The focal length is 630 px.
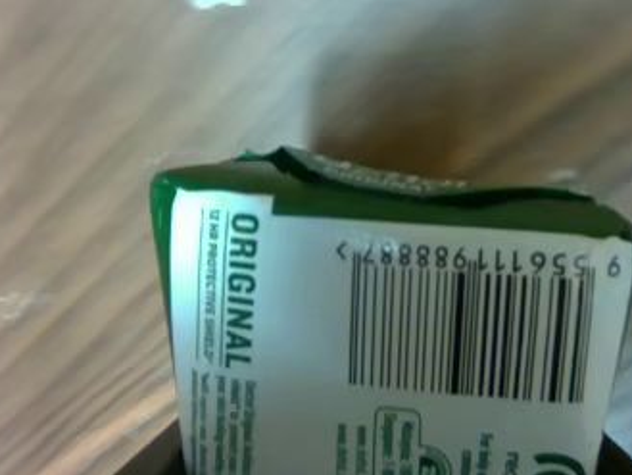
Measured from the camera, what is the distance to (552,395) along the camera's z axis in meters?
0.063

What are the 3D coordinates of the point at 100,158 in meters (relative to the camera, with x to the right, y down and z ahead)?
(-0.045, -0.017, 0.135)

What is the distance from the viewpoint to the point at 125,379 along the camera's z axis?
152 mm

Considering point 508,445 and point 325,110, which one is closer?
point 508,445

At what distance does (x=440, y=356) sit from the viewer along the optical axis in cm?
6.4

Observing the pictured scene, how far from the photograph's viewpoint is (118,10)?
4.88 inches

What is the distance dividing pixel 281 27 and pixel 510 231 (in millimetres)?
74

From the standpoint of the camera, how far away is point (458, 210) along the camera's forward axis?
0.209 feet

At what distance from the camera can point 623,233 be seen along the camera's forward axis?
59mm

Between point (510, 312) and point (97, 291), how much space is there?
10.9 centimetres

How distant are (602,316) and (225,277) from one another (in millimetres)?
39

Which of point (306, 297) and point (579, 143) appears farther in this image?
point (579, 143)

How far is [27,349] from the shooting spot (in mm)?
156

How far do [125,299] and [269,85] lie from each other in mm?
59

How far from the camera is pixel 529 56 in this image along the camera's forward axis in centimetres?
10.8

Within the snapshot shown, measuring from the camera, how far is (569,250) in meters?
0.059

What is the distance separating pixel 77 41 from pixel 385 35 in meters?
0.062

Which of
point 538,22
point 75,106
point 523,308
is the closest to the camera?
point 523,308

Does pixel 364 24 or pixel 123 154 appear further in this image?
pixel 123 154

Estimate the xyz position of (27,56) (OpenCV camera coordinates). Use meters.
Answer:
(-0.058, -0.037, 0.131)

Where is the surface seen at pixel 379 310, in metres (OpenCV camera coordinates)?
(0.007, 0.007, 0.064)

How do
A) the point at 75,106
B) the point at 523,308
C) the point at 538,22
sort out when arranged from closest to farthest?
the point at 523,308
the point at 538,22
the point at 75,106
